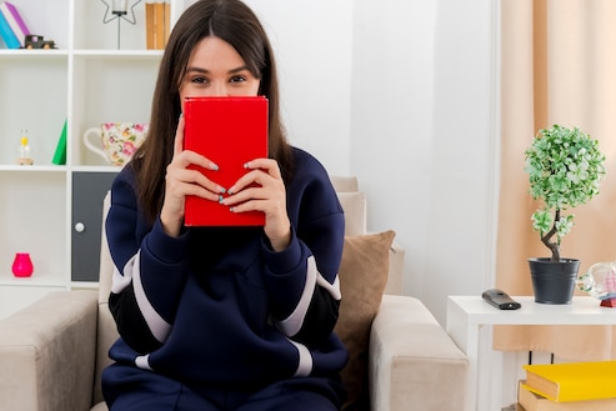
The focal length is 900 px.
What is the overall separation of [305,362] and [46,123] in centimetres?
204

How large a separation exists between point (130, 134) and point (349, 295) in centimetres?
136

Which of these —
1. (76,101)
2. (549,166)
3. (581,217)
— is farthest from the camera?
(76,101)

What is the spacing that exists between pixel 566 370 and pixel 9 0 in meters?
2.36

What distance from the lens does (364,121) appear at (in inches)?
122

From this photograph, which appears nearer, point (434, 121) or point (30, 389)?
point (30, 389)

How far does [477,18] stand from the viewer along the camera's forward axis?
2.76m

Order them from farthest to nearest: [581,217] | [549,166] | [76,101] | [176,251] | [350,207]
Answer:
[76,101] > [581,217] > [350,207] > [549,166] > [176,251]

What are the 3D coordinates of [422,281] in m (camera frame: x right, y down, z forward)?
(0.38, 0.25, 2.97)

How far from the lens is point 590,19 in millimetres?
2490

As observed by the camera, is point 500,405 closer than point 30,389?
No

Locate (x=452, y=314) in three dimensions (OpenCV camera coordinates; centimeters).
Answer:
(28, 21, 176)

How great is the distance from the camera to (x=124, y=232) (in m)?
1.56

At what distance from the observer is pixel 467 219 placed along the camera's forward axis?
2.81 metres

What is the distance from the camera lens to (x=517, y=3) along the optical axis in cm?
260

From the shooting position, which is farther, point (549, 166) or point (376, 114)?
point (376, 114)

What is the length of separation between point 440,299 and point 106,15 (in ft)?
4.94

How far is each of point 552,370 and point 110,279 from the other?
909 mm

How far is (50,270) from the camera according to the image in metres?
3.25

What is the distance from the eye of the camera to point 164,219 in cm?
141

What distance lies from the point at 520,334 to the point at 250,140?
5.10 feet

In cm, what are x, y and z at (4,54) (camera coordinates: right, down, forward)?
(-101, -50, 296)

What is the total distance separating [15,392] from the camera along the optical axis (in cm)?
141
